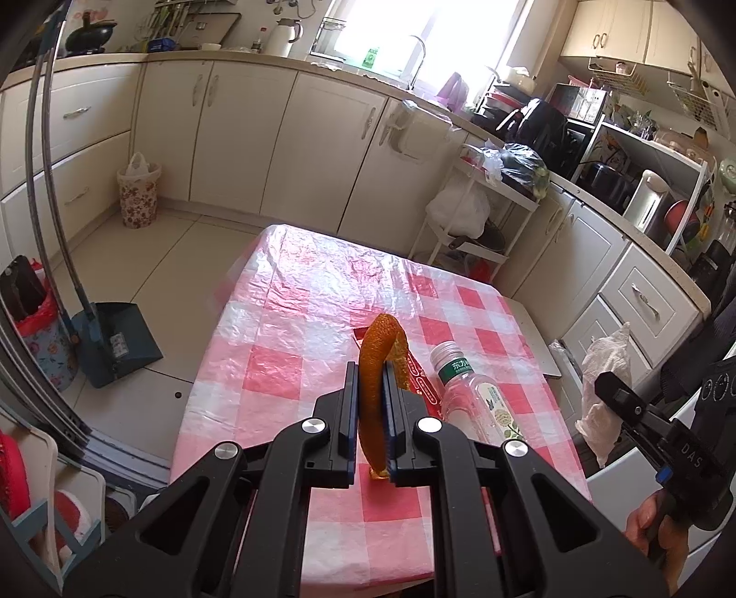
(1) What's farther from the viewpoint: the floral bin at (x=136, y=198) or the red-and-white checked table at (x=298, y=322)?
Solution: The floral bin
(2) Guess how far the red wrapper at (x=421, y=381) is from the lens. [mm] Roughly is fine.
Solution: About 328 mm
(3) Please tell me whether the curled orange peel at (x=370, y=341) or the point at (x=285, y=198) is farther from the camera.
Solution: The point at (x=285, y=198)
(4) I'm trying to figure out if the point at (x=336, y=377) or the point at (x=413, y=302) is closer to the camera. Which?
Solution: The point at (x=336, y=377)
